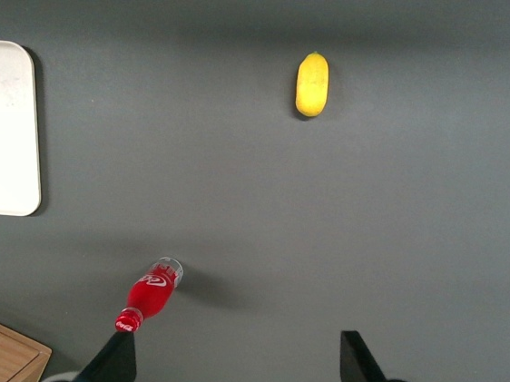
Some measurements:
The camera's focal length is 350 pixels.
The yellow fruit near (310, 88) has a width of 4.4 centimetres.
